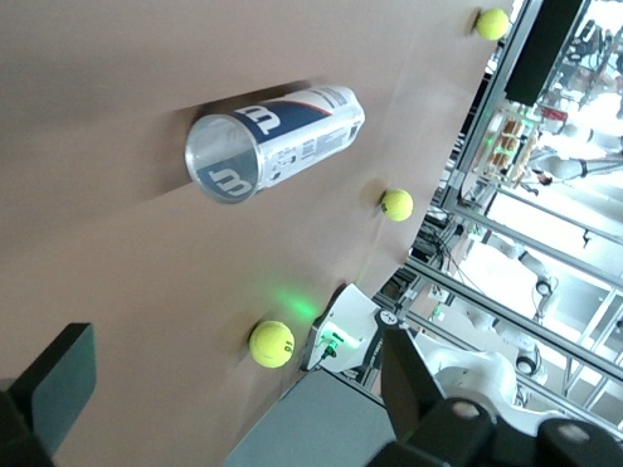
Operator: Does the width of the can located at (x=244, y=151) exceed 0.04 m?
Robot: Yes
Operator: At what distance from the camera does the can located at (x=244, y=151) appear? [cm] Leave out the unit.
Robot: 39.6
